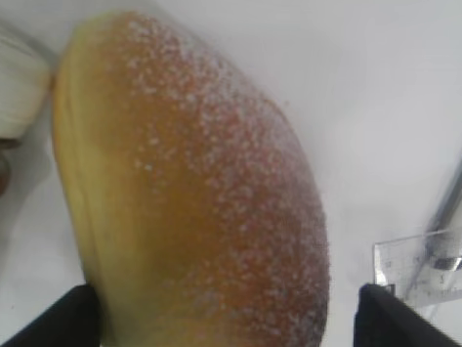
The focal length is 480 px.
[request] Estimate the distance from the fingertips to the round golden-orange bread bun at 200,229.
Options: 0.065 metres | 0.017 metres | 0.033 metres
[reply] 0.033 metres
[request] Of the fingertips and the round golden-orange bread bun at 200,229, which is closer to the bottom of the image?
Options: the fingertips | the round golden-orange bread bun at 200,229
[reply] the fingertips
